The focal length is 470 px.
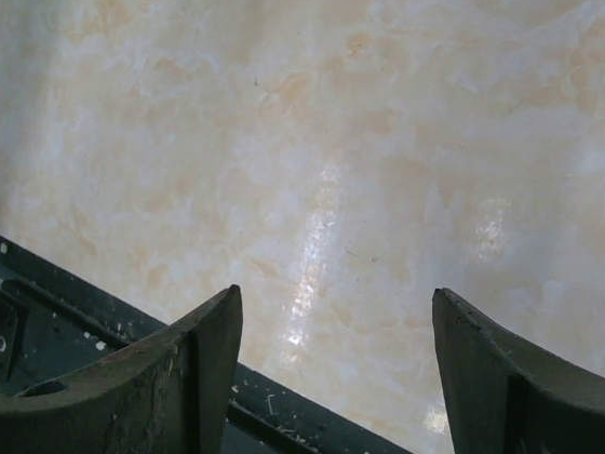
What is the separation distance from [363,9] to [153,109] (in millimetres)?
173

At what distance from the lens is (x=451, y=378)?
0.119m

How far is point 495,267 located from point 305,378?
13.2 centimetres

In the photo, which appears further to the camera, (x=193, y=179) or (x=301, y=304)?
(x=193, y=179)

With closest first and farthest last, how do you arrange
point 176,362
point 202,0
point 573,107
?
1. point 176,362
2. point 573,107
3. point 202,0

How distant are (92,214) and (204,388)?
31.9 centimetres

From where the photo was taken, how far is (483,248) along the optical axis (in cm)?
22.6

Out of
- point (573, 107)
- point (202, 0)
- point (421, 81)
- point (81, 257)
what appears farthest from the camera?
point (81, 257)

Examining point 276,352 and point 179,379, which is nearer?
point 179,379

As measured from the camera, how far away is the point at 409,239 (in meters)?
0.247

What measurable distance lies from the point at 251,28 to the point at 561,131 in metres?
0.201

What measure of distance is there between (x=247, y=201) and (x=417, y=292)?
12.5cm

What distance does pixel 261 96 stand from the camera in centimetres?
30.2

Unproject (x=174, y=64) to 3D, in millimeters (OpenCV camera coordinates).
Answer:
(-90, -116, 344)

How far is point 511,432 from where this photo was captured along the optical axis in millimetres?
76

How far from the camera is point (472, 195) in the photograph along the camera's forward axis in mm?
230

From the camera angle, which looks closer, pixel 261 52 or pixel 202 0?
pixel 261 52

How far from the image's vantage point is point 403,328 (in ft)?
0.816

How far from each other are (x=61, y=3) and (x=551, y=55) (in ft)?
1.303

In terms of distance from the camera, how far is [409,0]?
25.0cm

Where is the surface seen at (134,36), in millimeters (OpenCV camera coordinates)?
(-126, -144, 367)

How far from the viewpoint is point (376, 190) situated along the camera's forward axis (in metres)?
0.258

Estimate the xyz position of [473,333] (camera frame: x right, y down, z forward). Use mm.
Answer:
(38, 24, 100)
